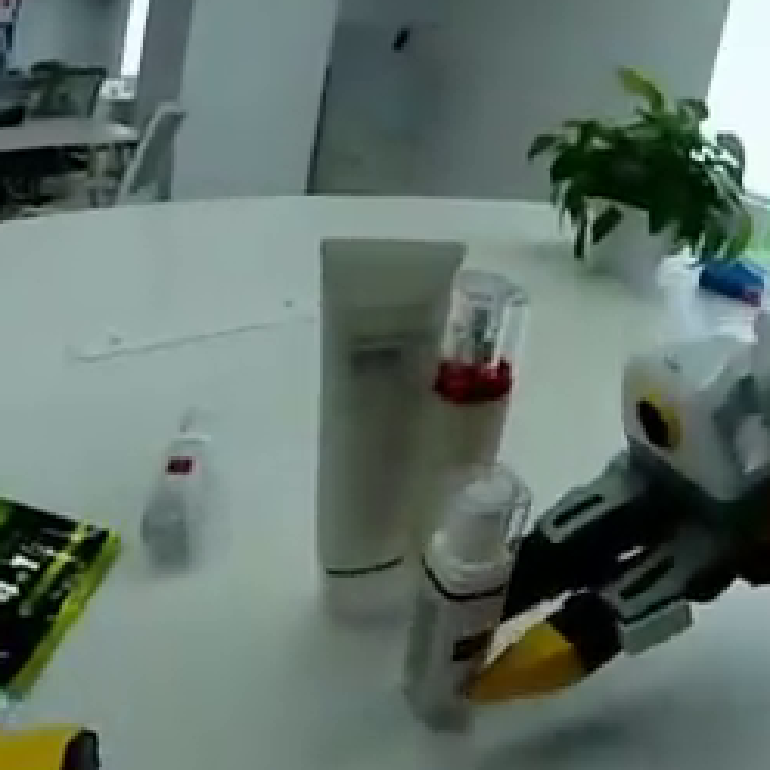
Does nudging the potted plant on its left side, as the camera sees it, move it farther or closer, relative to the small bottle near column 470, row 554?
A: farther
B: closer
A
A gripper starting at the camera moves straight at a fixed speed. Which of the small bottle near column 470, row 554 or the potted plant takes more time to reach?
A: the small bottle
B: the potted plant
B
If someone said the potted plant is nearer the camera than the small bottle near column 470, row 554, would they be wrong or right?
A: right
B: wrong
B
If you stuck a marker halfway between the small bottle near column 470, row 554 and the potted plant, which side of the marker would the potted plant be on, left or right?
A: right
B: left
A
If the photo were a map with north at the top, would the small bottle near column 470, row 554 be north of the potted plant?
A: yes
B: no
B
